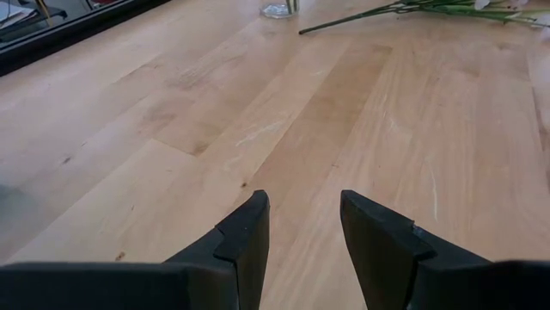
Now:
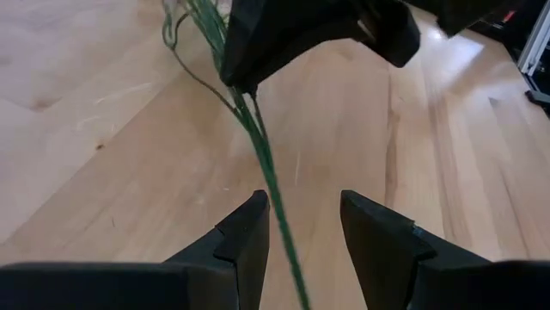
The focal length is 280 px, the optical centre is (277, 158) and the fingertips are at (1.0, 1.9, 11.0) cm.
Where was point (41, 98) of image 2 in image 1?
[198, 144]
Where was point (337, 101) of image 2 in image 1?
[469, 124]
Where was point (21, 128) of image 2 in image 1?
[186, 171]
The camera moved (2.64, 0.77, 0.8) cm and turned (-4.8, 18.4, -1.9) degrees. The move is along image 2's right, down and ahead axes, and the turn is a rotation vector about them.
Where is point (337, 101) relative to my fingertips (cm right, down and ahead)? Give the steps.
In image 1: (469, 124)
Lens distortion: small, but the shift is too small to rely on once the turn is undone
Estimated depth ≈ 26.8 cm
Right of the camera = (x - centre x) * depth / focal length = (337 - 277) * 26.8 / 280 = 5.7 cm
Down from the camera = (y - centre y) * depth / focal length = (101 - 158) * 26.8 / 280 = -5.5 cm
Offset = (right, down, depth) - fingertips = (5.7, -5.5, 26.8) - (1.0, 1.9, 11.0) = (4.7, -7.4, 15.8) cm
Is that point where the fingertips would close? no
